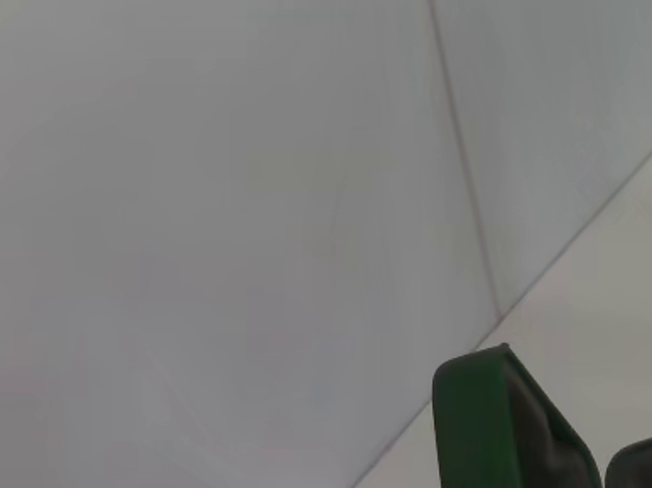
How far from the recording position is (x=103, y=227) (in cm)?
43.4

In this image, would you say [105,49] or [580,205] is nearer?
[105,49]

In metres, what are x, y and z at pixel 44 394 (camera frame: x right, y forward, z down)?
(-0.116, 0.419, 0.062)

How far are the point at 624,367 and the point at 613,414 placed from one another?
0.044 m

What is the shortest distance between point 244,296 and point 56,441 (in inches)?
4.83

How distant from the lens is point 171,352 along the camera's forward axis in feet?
1.554

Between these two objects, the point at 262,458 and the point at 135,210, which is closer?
the point at 135,210

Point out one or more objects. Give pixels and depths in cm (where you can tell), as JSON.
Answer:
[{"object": "white panelled wall", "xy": [129, 130], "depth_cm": 43.9}, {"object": "case", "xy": [485, 485]}]

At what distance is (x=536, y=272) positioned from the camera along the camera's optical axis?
2.443 feet

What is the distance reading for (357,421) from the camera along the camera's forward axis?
596 mm

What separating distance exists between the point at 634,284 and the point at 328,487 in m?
0.266

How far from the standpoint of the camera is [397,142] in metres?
0.598

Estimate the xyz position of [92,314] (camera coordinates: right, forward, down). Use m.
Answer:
(-0.100, 0.434, 0.030)

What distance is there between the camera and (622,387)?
24.54 inches

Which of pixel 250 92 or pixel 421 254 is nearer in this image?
pixel 250 92

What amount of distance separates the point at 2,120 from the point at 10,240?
1.87 inches

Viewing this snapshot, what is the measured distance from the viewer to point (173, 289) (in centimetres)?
46.9

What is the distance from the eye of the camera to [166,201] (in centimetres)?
46.0
